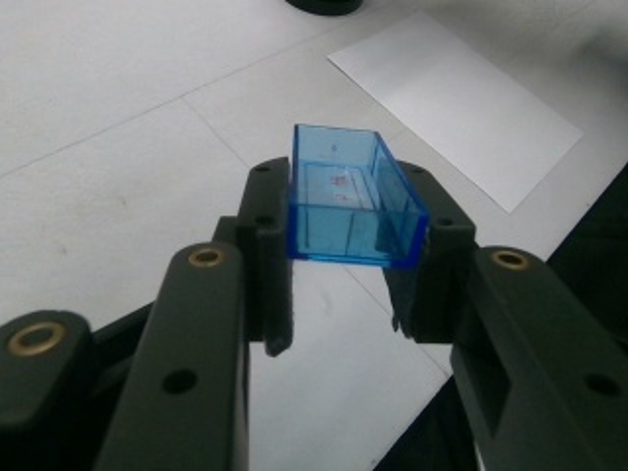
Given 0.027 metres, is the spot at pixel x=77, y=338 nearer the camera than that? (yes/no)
no
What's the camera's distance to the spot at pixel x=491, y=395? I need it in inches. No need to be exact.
~3 inches
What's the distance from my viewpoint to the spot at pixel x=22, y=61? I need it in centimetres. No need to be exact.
~23 centimetres
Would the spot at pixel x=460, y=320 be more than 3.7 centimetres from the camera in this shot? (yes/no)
yes
